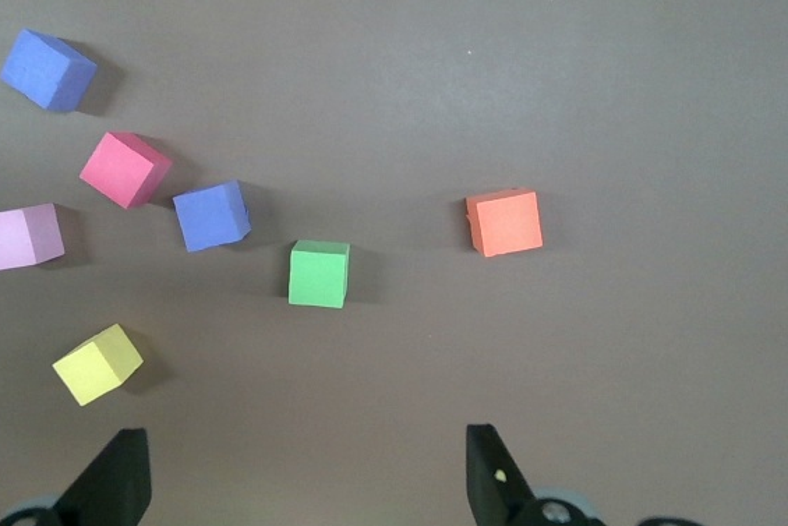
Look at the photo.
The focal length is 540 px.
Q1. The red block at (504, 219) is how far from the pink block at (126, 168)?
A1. About 0.398 metres apart.

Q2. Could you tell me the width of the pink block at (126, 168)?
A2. Roughly 0.074 metres.

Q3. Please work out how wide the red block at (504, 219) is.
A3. Roughly 0.070 metres.

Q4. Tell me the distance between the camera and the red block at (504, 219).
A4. The camera is 0.555 metres from the red block at (504, 219).

